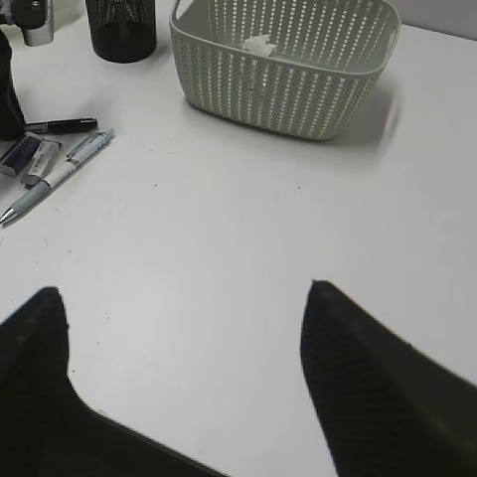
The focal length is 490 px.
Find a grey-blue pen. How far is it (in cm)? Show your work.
Pixel: (83, 153)
Edge pixels: (1, 224), (111, 129)
Span in pixels = sqrt((111 - 1)**2 + (224 - 129)**2) = 145 px
Physical span ~ 14.1 cm
Depth = focal length * physical span / span in pixels = 490 * 14.1 / 145 = 47.6 cm
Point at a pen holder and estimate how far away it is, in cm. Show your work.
Pixel: (121, 24)
Edge pixels: (90, 31), (155, 31)
Span in pixels = 155 - 90 = 65 px
Physical span ~ 7.3 cm
Depth = focal length * physical span / span in pixels = 490 * 7.3 / 65 = 55.0 cm
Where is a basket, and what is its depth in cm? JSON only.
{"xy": [302, 91], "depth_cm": 43.3}
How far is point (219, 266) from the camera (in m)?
0.393
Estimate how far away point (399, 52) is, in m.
0.585
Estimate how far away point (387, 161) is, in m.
0.471
